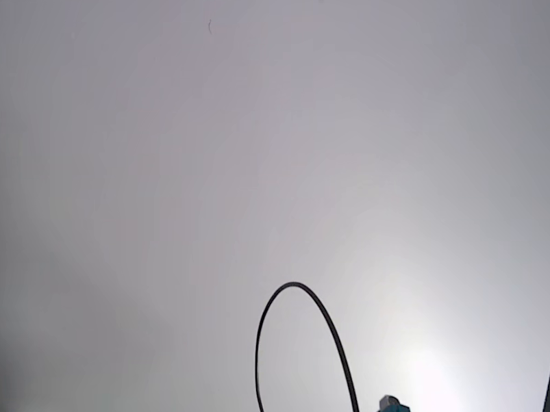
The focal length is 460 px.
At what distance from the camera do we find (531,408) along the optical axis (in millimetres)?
878

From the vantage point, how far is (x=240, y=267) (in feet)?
2.446

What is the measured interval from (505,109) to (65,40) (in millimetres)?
675

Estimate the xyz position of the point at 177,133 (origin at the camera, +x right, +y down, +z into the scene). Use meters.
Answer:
(-0.153, -0.102, 0.696)

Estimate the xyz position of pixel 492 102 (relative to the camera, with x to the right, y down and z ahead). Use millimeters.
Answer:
(328, -147, 773)

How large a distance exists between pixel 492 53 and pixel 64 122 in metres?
0.655

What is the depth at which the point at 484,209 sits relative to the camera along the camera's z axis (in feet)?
2.620

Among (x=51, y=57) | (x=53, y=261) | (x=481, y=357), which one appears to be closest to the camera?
(x=51, y=57)

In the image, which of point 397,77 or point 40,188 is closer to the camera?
point 40,188

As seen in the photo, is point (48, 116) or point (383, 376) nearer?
point (48, 116)

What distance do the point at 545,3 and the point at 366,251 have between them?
43.3 centimetres

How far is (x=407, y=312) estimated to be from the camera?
2.647ft

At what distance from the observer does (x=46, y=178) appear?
0.669 metres

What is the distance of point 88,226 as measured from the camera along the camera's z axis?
0.691 m

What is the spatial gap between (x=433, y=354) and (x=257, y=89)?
1.696 ft

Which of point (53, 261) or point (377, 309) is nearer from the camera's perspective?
point (53, 261)

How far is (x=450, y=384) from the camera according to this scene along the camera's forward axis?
844 mm

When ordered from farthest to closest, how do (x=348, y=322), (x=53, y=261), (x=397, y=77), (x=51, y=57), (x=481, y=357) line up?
(x=481, y=357) > (x=348, y=322) > (x=397, y=77) > (x=53, y=261) > (x=51, y=57)

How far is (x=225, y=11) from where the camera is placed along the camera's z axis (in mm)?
684

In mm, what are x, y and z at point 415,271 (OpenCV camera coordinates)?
(225, 103, 797)

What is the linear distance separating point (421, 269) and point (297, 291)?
0.208 m

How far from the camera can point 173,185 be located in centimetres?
70.6

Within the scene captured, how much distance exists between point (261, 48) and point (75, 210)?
36.5 centimetres
